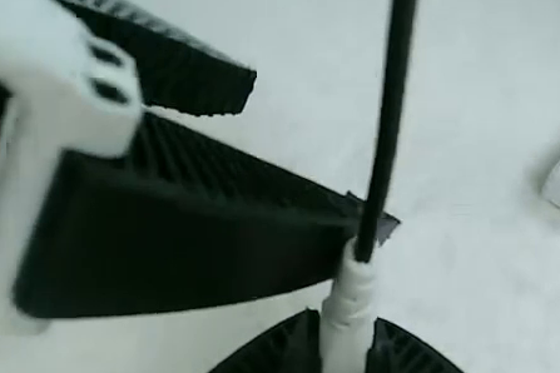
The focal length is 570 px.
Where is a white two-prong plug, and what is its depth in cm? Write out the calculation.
Location: (342, 364)
Opposite edges: (319, 331), (373, 336)
Span in pixels = sqrt((373 - 319)^2 + (336 - 331)^2) = 54 px
Physical span: about 1.2 cm
Distance from the camera = focal length * physical span / span in pixels = 570 * 1.2 / 54 = 12.7 cm
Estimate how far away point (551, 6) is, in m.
0.315
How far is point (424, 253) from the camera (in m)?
0.249
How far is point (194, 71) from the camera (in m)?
0.111
